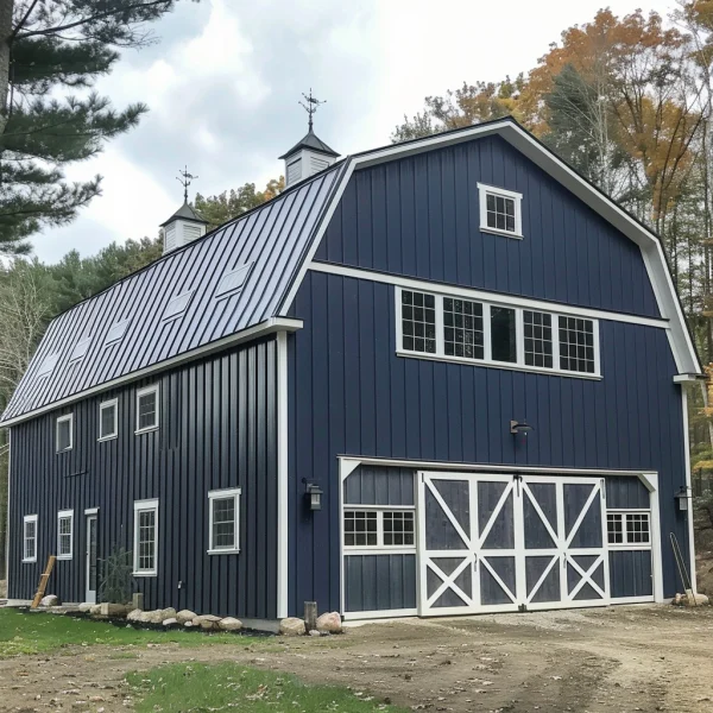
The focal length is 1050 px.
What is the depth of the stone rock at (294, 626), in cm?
1385.2
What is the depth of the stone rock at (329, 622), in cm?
1407.0
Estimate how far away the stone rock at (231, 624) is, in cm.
1467.2
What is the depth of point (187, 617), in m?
15.844
